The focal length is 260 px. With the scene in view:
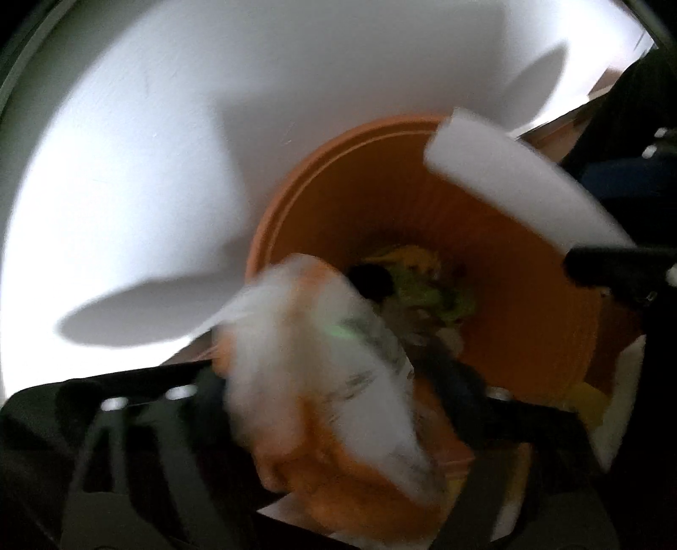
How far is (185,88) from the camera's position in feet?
0.215

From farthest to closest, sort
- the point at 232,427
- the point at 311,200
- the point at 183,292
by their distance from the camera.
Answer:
the point at 183,292, the point at 311,200, the point at 232,427

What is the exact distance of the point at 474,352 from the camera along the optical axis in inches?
11.08

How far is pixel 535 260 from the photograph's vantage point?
0.601 feet

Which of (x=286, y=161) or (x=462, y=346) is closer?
(x=286, y=161)

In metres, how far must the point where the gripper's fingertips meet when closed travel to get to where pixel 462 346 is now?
0.248

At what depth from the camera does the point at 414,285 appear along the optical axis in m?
0.335

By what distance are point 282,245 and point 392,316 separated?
0.687 ft

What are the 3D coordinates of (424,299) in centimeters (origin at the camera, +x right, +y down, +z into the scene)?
(11.1, 3.3, 33.0)

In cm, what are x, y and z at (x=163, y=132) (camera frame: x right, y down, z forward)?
(-7.3, -5.9, 7.7)

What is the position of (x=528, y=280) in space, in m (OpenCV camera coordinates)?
(0.179, 0.005, 0.200)

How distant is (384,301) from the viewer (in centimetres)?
33.5

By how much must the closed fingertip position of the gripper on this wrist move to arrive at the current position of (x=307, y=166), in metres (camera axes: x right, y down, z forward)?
(-0.019, -0.098, 0.011)

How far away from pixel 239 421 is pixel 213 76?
0.119 m

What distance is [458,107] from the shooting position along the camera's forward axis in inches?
6.93

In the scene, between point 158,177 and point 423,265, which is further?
point 423,265

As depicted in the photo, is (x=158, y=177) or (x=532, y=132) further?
(x=532, y=132)

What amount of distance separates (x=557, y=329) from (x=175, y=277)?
31.8 cm

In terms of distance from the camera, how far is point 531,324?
0.197m

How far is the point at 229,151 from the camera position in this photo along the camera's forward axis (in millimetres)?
113

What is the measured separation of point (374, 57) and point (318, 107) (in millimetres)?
41

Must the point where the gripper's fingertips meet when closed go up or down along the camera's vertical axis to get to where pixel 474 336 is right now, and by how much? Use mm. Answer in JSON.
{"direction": "down", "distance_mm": 44}

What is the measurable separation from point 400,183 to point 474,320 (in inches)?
8.25

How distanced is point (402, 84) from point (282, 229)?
0.118 meters

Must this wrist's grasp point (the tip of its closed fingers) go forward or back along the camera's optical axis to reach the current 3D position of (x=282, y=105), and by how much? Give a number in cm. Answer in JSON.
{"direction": "back", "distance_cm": 2.7}

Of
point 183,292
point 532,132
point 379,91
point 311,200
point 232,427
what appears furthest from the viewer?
point 532,132

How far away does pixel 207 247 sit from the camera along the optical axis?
6.94 inches
